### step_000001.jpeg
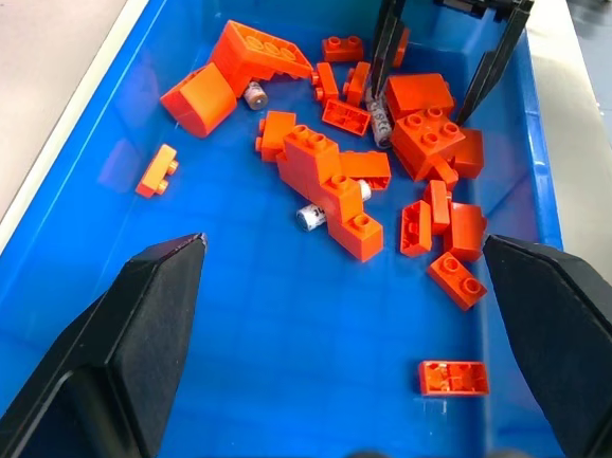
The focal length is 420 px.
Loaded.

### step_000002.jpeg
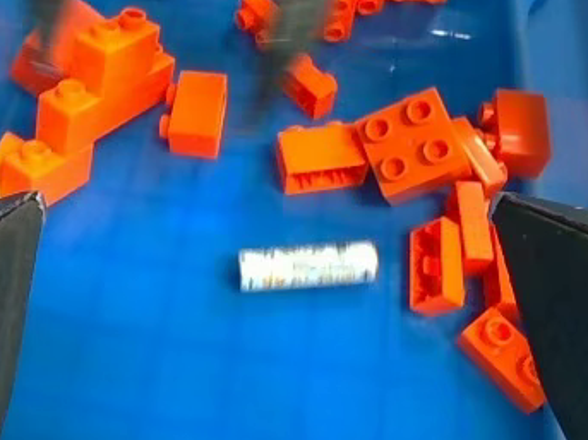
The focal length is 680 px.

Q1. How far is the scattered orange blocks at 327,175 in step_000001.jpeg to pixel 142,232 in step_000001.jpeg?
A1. 10 cm.

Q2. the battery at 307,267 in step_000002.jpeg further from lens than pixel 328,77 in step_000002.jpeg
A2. No.

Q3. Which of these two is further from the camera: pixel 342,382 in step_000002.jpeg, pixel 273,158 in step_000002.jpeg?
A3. Pixel 273,158 in step_000002.jpeg.

